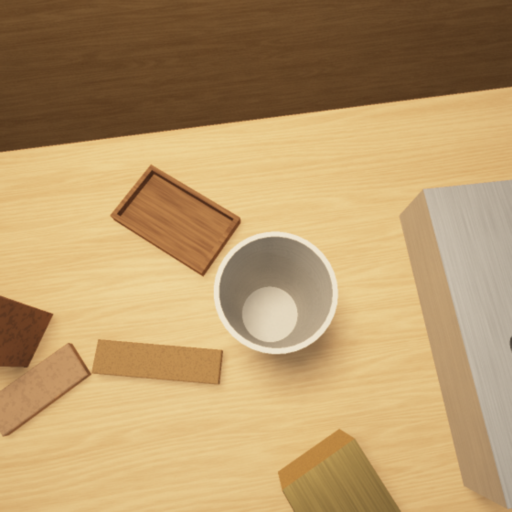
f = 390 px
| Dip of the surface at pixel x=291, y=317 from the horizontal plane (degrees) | 1 |
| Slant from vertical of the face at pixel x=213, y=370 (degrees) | 89 |
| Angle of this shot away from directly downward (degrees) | 17 |
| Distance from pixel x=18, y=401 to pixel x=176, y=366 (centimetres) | 12 |
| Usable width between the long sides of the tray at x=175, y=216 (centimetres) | 5 |
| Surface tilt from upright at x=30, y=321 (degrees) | 0 |
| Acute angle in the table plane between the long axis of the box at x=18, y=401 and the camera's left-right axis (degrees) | 38 |
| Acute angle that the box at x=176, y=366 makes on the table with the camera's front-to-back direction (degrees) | 86 |
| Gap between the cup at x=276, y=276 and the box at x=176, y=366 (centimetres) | 2 |
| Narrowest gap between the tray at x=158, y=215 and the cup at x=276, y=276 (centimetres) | 4 |
